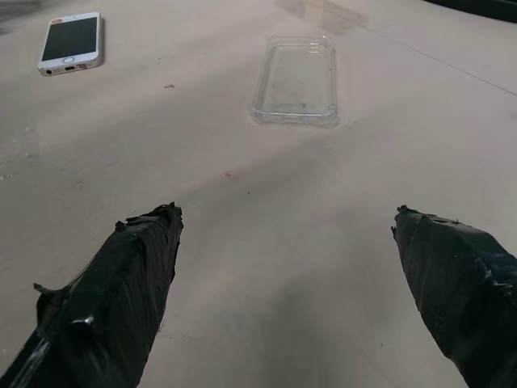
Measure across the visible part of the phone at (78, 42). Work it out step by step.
Actual span ≈ 5.9 cm
Edge pixels: (43, 48), (103, 39)
Apparent span = sqrt((103 - 43)^2 + (48 - 39)^2) = 61 px
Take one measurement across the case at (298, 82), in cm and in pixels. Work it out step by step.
Actual span ≈ 6.1 cm
Edge pixels: (258, 82), (335, 82)
Apparent span = 335 - 258 = 77 px
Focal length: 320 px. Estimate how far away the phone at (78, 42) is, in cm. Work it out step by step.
Depth = focal length * actual span / apparent span = 320 * 5.9 / 61 = 31.0 cm
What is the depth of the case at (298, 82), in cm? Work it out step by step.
Depth = focal length * actual span / apparent span = 320 * 6.1 / 77 = 25.4 cm
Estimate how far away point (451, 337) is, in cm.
7.1
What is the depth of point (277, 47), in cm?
29.3
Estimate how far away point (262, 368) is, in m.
0.122
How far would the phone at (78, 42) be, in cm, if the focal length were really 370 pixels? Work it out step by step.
Depth = focal length * actual span / apparent span = 370 * 5.9 / 61 = 35.8 cm
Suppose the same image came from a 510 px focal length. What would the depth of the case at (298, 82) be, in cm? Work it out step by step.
Depth = focal length * actual span / apparent span = 510 * 6.1 / 77 = 40.4 cm
